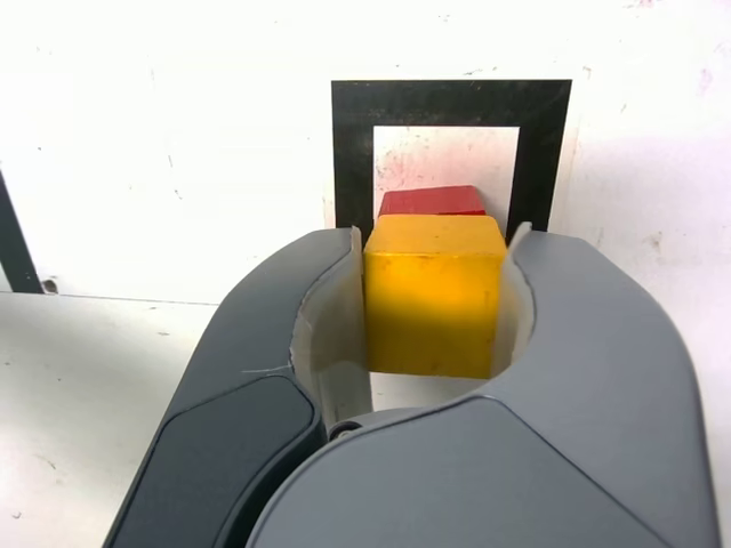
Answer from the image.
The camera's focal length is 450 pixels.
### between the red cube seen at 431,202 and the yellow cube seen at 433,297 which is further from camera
The red cube.

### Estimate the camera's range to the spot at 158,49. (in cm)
Approx. 19.0 cm.

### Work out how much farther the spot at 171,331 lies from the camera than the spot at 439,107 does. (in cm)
Approx. 6.5 cm.

